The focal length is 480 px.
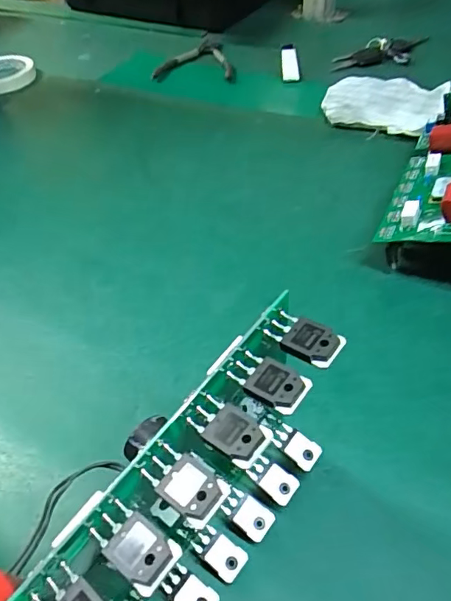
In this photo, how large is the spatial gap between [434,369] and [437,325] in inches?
1.54

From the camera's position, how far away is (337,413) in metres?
0.308

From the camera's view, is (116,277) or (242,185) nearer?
(116,277)

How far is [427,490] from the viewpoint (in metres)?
0.274

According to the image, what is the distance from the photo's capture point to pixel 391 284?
38.0 centimetres

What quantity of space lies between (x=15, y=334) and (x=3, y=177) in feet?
0.870

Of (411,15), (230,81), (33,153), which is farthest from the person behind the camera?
(411,15)

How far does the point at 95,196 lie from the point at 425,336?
13.67 inches

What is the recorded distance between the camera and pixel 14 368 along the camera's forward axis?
1.129 ft

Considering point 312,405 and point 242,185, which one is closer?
point 312,405

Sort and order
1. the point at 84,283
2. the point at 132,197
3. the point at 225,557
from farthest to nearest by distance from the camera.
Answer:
the point at 132,197 → the point at 84,283 → the point at 225,557

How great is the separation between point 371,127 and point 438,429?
360 millimetres

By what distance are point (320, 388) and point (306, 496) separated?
71 mm

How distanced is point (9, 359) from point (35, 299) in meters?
0.063

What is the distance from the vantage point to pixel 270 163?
52.9 centimetres

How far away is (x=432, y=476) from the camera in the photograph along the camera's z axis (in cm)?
27.9

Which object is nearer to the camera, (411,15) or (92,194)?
(92,194)

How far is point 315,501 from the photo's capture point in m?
0.269

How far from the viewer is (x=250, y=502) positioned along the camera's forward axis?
0.255 meters

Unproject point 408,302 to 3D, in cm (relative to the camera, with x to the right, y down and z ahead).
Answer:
(13.9, 0.1, 36.9)

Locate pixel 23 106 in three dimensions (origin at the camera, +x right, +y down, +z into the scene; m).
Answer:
(-0.271, -0.260, 0.647)

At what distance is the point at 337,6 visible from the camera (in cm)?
80.2

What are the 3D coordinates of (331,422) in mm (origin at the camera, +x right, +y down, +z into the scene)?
(67, 77, 304)
